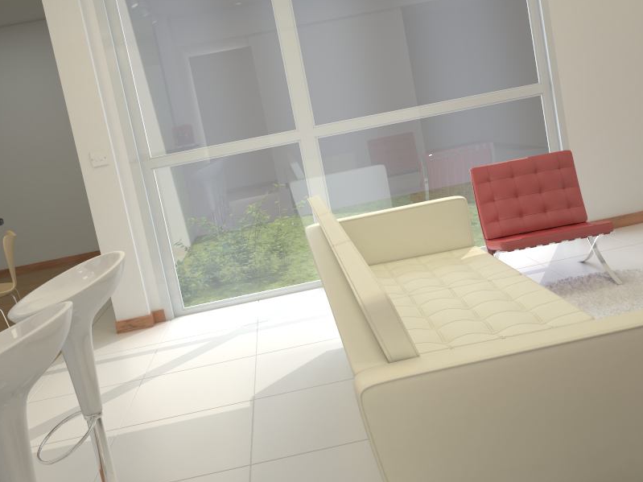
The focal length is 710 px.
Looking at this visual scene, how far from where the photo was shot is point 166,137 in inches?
216

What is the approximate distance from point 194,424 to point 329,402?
68 centimetres

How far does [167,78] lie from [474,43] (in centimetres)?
241

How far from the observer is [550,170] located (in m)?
4.81

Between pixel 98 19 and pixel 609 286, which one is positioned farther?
pixel 98 19

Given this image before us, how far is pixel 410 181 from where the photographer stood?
569 cm

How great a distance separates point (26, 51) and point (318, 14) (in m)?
5.34

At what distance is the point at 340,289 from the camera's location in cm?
264

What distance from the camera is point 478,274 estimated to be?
3.63 metres

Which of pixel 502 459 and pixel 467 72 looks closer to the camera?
pixel 502 459

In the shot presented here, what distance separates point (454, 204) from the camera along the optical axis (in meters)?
4.19

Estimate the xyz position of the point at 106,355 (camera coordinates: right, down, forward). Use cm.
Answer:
(-150, 80, 505)

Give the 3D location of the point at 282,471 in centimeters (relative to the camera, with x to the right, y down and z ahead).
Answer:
(-16, 93, 295)

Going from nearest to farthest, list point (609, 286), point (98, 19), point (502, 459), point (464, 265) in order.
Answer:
point (502, 459)
point (464, 265)
point (609, 286)
point (98, 19)

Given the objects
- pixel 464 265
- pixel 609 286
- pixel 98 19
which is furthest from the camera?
pixel 98 19

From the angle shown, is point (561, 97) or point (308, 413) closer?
point (308, 413)

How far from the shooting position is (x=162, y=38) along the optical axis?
5.35m

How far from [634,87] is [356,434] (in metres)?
4.00

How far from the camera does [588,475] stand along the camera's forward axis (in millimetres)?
1813

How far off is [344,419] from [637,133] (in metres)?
3.81

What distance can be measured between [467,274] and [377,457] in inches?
78.8

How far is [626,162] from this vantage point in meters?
5.73

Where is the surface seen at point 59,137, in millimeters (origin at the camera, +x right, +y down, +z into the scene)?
(-3442, -1367, 9331)
